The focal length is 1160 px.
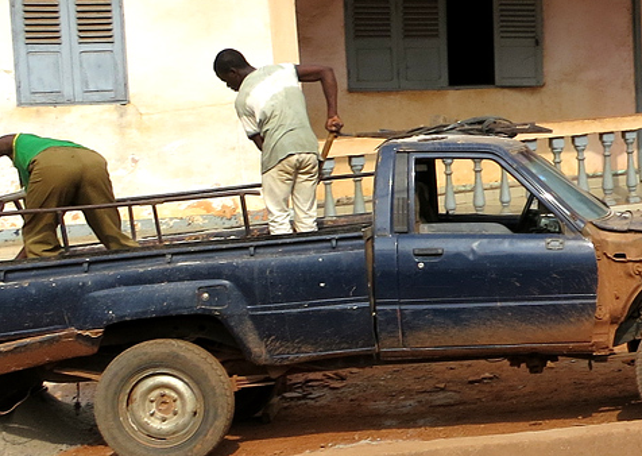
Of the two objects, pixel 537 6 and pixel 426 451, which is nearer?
pixel 426 451

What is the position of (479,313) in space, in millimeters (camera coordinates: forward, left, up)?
(6271, -860, -464)

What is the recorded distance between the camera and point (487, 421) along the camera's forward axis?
23.1 feet

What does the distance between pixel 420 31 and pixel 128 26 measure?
379cm

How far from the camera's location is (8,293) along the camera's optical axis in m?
6.32

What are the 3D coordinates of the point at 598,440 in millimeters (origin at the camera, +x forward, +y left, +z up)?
(5518, -1329, -1019)

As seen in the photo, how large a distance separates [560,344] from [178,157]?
514cm

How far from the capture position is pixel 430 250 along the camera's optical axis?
625 centimetres

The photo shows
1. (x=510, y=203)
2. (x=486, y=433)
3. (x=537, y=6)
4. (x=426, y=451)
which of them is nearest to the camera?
(x=426, y=451)

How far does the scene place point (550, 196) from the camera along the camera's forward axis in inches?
251

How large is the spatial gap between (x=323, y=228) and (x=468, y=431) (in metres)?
1.67

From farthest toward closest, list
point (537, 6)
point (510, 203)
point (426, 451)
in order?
point (537, 6)
point (510, 203)
point (426, 451)

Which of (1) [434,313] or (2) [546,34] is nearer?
(1) [434,313]

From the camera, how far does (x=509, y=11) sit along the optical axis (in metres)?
13.0

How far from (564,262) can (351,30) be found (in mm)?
6977

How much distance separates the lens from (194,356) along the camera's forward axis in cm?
627

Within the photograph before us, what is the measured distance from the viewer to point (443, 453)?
543 centimetres

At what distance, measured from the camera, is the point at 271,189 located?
725 cm

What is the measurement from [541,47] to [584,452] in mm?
8381

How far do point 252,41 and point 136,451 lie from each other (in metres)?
5.16

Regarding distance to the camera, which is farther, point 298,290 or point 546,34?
point 546,34

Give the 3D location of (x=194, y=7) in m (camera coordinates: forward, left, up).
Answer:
(10.45, 1.12, 1.97)

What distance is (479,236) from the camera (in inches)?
249
